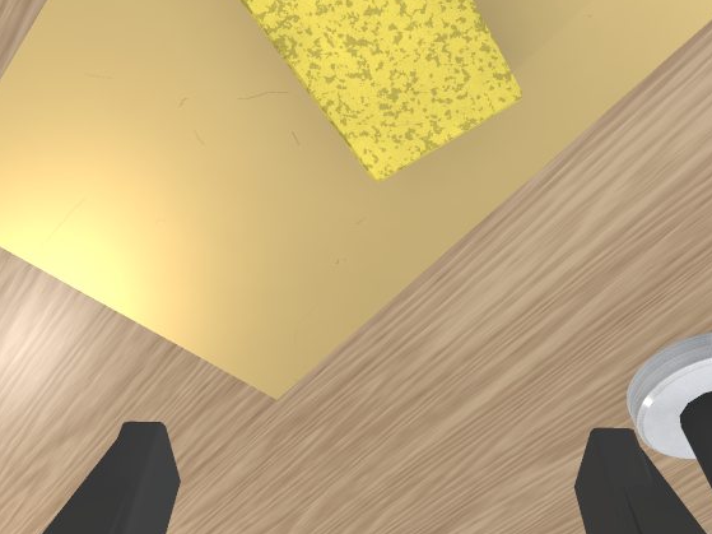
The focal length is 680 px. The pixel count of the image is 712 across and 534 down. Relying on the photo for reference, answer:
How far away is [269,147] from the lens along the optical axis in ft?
1.037

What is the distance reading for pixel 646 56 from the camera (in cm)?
29.2

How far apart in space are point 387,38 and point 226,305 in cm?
17.6

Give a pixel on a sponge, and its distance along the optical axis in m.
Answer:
[372,33], 0.259 m

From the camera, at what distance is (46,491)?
469mm

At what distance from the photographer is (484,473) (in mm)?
464

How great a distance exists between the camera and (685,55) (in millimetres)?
294

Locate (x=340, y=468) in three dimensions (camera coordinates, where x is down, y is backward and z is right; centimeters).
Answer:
(13.6, -45.9, -1.0)

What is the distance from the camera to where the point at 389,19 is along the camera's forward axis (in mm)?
256

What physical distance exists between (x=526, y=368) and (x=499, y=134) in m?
0.157

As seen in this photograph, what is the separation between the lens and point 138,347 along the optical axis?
39.2 centimetres

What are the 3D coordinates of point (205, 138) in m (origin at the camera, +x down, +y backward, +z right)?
(-0.059, -0.313, -0.069)

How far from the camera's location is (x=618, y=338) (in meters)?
0.392
